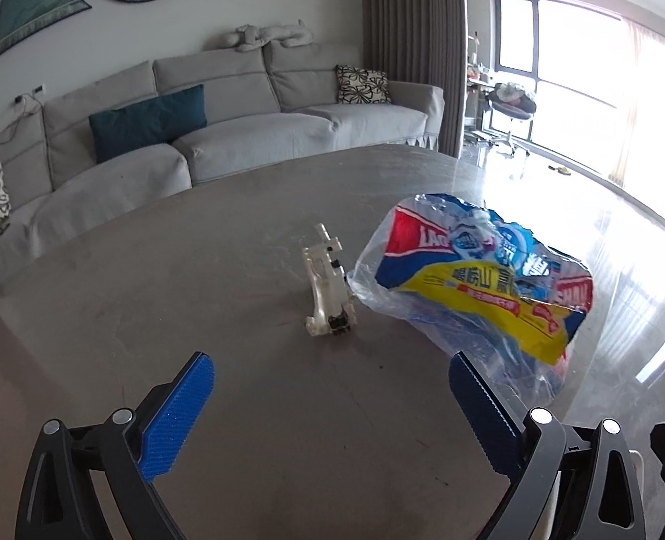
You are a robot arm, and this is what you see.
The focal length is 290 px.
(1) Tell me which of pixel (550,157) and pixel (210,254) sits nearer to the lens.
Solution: Pixel (210,254)
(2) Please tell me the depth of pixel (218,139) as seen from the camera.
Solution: 1.082 m
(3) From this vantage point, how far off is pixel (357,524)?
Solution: 0.125 m
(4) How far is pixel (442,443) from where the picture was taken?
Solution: 0.165 m
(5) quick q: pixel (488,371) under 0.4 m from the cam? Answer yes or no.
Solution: Yes
